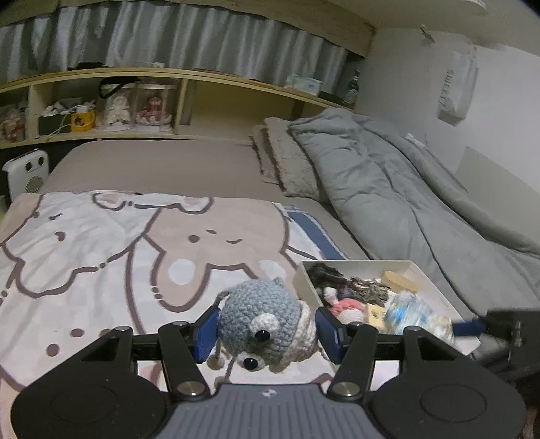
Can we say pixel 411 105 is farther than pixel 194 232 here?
Yes

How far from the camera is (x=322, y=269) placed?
44.5 cm

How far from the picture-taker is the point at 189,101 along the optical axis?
121.6cm

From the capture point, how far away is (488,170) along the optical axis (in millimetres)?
782

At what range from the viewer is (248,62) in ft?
4.000

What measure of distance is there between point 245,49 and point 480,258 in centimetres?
137.3

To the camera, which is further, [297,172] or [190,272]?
[297,172]

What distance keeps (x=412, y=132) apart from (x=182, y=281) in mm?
1274

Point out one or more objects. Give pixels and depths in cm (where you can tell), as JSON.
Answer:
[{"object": "grey-blue crochet toy", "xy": [258, 311], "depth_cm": 12.1}, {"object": "pouch", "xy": [413, 312]}, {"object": "rumpled grey duvet", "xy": [392, 191], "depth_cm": 76.9}, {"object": "cartoon blanket", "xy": [93, 258], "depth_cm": 37.8}, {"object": "box", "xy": [304, 275], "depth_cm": 43.0}, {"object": "white heater", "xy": [26, 177]}]

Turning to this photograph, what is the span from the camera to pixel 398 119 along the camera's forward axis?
1.221m

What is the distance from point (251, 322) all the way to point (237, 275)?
340 millimetres

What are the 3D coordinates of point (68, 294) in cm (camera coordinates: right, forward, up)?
(-30.3, 29.7, -10.1)

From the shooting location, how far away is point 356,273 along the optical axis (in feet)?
1.688

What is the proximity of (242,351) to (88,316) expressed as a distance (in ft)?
0.980

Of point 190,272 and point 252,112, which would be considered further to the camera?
point 252,112

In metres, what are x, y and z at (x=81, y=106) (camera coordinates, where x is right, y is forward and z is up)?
(-0.812, 0.857, 0.527)

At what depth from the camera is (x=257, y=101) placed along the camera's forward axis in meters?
1.323

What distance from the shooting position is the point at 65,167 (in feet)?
2.122
